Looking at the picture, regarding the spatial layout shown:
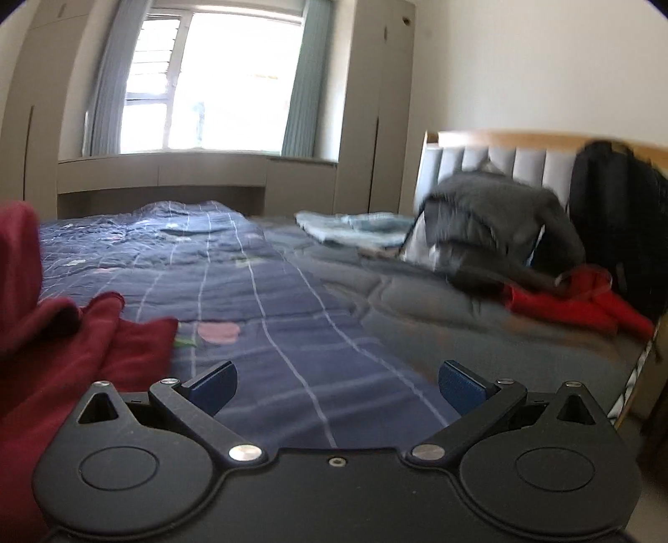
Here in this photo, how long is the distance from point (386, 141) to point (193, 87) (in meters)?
1.571

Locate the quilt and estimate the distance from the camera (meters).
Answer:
[292,334], 0.276 meters

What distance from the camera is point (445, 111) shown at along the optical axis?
67.07 inches

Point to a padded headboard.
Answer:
(501, 166)

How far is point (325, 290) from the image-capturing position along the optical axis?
0.390 meters

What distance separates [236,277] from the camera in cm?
40.8

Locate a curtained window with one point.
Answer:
(209, 83)

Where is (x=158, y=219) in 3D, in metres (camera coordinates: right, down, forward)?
(-0.607, -0.228, 0.917)

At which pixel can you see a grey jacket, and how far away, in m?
(493, 225), 0.520 m

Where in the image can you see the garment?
(63, 355)

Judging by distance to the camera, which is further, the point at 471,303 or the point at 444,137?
the point at 444,137

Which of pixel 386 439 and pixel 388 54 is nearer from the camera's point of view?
pixel 386 439

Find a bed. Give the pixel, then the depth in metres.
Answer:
[292,292], 0.373 metres

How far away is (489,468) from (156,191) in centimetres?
204.8

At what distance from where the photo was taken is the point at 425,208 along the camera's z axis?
708 millimetres

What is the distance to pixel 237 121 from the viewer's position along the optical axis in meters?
2.080

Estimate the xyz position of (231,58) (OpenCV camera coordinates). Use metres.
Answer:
(-0.850, -1.829, 1.899)

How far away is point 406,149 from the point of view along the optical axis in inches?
83.90

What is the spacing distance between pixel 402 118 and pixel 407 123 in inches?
2.33

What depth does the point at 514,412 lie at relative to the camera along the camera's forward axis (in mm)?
73

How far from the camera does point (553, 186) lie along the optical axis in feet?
3.188

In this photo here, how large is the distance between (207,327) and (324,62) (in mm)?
2573

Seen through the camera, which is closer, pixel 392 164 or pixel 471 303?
pixel 471 303
